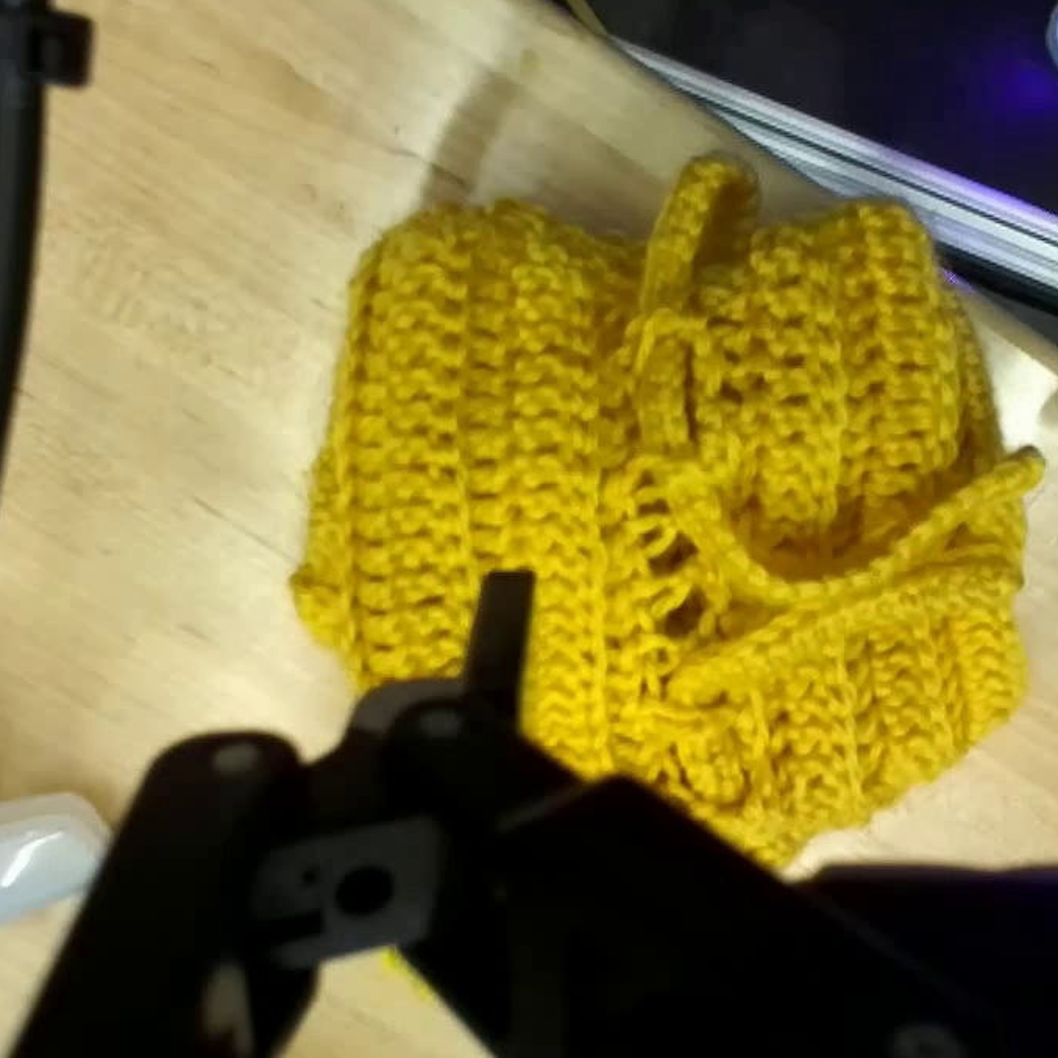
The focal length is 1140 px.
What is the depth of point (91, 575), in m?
0.291
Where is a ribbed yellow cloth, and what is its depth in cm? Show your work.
Position in the image: (668, 420)
Edge pixels: (329, 428), (1019, 566)
Span in pixels = √((1019 − 329)² + (566 − 428)²) = 704 px
True span ≈ 15.4 cm
Depth = focal length × true span ÷ span in pixels = 1140 × 15.4 ÷ 704 = 24.9 cm
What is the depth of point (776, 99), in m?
0.448
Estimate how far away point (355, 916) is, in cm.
11.4
